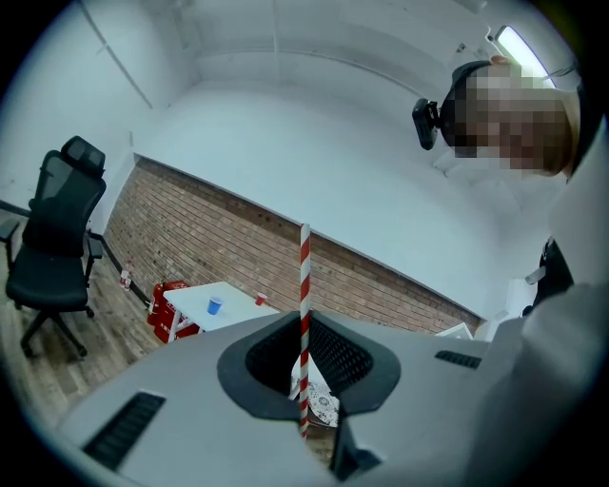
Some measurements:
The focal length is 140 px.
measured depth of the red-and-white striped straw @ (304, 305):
99 mm
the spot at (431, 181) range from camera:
1264 mm
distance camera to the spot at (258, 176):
1126 mm
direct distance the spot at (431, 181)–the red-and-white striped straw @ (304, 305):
1993 mm
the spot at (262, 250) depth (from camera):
1178 mm
